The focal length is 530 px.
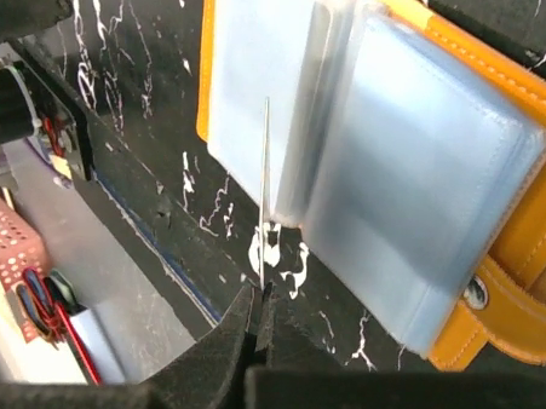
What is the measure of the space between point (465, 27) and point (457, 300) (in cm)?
7.4

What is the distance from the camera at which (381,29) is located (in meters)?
0.139

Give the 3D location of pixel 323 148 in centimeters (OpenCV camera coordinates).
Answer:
(1.7, -1.9, 17.6)

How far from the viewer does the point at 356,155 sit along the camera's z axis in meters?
0.163

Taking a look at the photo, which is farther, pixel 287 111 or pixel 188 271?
pixel 188 271

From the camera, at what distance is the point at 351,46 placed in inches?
5.91

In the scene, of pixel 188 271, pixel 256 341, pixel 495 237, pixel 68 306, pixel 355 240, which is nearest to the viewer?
pixel 256 341

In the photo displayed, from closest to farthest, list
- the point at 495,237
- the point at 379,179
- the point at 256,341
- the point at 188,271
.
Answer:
the point at 256,341, the point at 495,237, the point at 379,179, the point at 188,271

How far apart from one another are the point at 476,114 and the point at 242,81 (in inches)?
3.99

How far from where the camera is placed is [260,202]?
21.9 centimetres

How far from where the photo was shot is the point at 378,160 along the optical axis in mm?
154

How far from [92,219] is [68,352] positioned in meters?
0.369

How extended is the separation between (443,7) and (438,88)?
0.083 ft

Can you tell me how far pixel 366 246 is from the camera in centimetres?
17.3

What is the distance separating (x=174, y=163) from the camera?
1.012ft

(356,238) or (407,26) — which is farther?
(356,238)

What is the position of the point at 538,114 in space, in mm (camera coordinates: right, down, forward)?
(59, -20, 116)

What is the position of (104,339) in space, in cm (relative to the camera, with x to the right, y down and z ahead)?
(-22.9, 18.5, 71.5)

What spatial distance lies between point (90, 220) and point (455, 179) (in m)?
0.456

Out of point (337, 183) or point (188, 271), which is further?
point (188, 271)

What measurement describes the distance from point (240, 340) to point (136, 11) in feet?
0.745

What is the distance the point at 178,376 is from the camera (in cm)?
7.9

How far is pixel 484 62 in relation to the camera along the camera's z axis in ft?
0.407
